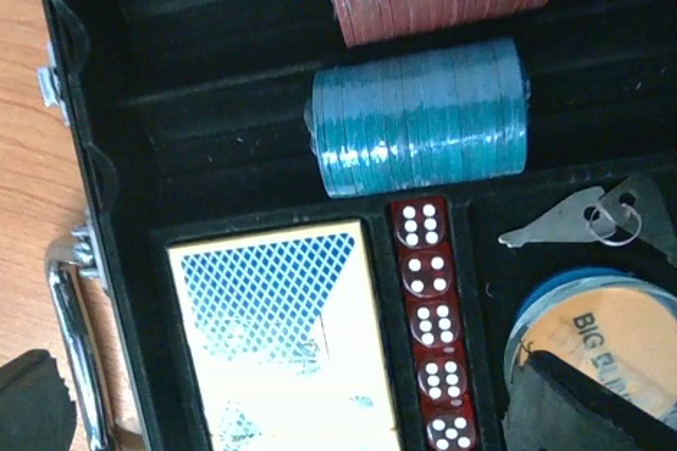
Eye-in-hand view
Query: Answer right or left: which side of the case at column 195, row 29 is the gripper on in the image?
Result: right
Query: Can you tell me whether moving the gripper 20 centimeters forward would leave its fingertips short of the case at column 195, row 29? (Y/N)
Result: N
